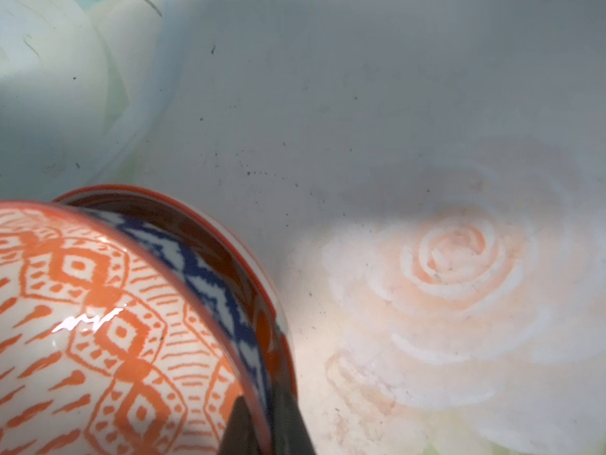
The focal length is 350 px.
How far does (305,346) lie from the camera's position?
16.2 centimetres

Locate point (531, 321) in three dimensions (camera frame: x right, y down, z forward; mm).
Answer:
(83, 32, 146)

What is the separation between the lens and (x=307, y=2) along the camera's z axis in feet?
0.459

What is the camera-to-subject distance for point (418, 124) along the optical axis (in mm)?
141

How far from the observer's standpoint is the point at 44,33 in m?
0.161

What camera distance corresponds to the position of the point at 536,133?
13.6cm

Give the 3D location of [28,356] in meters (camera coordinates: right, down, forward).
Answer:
(-0.093, 0.041, 0.110)

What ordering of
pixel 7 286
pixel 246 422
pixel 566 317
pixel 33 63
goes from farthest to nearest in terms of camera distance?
pixel 33 63 > pixel 566 317 > pixel 7 286 > pixel 246 422

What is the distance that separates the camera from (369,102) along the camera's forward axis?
142 mm

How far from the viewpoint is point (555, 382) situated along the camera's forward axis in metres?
0.148

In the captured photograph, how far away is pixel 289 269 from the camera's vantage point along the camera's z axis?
158 mm

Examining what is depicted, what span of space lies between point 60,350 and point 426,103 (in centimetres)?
15.8

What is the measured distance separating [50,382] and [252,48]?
0.465 ft

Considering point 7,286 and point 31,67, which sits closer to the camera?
point 7,286

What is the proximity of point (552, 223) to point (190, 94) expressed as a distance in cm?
15.0

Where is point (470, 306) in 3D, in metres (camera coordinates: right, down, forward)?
(0.063, 0.028, 0.149)

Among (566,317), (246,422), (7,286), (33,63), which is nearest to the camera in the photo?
(246,422)

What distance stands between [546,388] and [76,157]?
227 millimetres

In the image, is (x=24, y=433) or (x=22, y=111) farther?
(x=22, y=111)

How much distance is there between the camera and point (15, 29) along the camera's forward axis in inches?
6.45

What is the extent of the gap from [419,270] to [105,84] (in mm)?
165

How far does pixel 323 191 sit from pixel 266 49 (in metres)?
0.061

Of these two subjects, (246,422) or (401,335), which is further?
(401,335)
